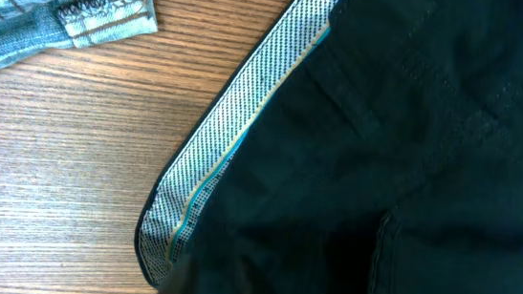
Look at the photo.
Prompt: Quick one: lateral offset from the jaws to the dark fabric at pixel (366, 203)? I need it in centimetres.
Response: right 8.4 cm

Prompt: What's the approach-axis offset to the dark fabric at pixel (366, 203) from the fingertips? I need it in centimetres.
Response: roughly 7.5 cm

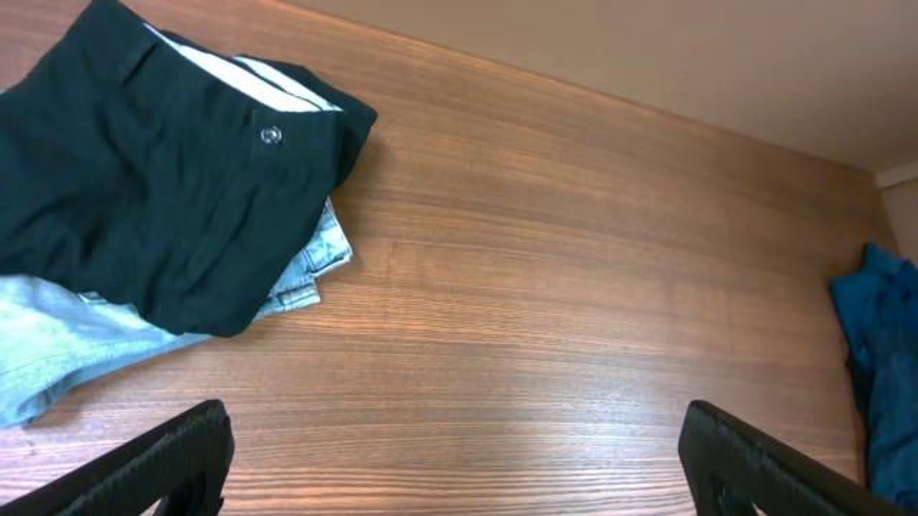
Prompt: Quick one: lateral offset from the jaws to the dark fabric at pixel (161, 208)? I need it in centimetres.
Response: left 22.7 cm

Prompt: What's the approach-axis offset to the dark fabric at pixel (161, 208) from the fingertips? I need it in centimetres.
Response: roughly 26.1 cm

